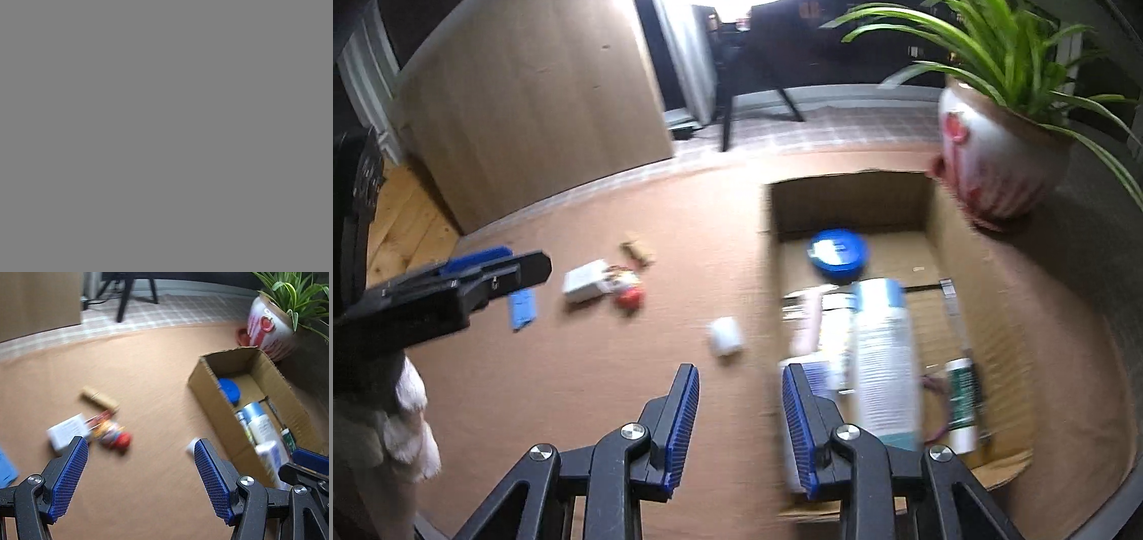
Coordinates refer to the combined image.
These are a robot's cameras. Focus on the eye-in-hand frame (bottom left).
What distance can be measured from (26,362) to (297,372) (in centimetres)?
68.2

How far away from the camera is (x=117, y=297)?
17.51 inches

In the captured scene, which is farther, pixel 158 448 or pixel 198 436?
pixel 198 436

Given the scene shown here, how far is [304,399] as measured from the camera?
438 mm

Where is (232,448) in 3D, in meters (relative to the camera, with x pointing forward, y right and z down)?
(0.281, 0.102, 0.064)

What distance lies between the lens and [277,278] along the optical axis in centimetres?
31.7

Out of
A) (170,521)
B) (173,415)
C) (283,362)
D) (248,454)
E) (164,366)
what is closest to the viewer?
(170,521)

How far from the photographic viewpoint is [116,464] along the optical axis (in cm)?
24.1

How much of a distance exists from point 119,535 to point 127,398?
194mm

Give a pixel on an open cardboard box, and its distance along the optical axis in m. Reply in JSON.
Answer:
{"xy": [218, 393], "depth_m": 0.274}

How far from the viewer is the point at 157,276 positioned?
50.4cm

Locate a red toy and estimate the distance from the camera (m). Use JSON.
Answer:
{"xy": [119, 439], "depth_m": 0.245}

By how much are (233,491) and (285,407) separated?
1.124ft

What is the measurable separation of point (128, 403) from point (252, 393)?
0.25 metres

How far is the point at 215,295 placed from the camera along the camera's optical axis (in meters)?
0.61

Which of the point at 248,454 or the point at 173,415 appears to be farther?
the point at 173,415

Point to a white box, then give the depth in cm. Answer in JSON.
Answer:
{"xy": [68, 433], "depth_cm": 21.9}

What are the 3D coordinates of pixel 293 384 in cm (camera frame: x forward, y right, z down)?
(45.5, 35.3, -4.8)

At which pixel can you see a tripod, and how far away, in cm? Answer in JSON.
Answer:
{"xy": [128, 286], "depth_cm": 35.1}

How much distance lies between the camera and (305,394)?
451mm

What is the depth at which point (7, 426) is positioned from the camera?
0.21 metres

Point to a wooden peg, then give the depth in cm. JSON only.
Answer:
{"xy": [100, 400], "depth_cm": 26.8}
